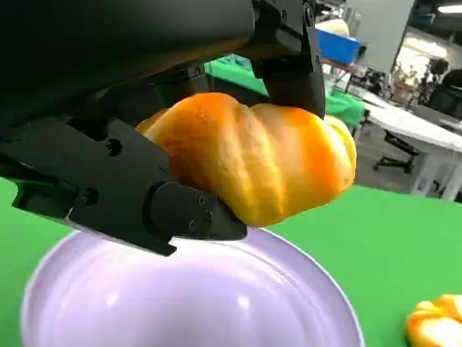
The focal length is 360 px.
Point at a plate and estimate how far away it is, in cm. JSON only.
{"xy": [194, 302], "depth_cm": 23.7}
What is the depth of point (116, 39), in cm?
6.3
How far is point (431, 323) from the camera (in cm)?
25.1
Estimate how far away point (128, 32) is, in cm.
6.4
